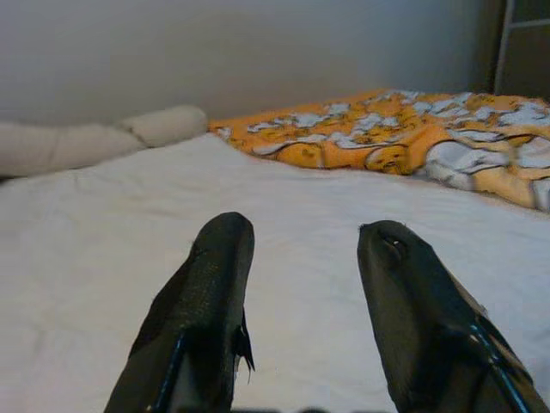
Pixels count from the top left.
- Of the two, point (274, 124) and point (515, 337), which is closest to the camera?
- point (515, 337)
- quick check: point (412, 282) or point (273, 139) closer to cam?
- point (412, 282)
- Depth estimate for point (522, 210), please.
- 22.0 in
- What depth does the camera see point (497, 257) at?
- 18.5 in
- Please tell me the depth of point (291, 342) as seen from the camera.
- 15.1 in
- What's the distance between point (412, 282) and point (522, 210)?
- 24.1 in
